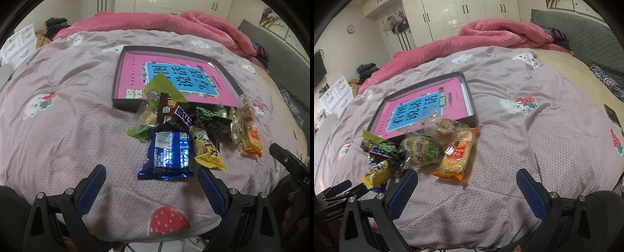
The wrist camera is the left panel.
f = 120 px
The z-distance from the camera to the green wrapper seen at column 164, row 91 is 15.0 centimeters.
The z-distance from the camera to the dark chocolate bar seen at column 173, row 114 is 14.1 centimeters.
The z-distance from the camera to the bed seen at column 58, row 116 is 15.7 centimeters.
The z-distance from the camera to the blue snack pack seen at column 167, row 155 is 13.8 centimeters.
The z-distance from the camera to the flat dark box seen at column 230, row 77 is 26.6 centimeters.
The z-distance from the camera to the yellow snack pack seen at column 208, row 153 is 10.7 centimeters.
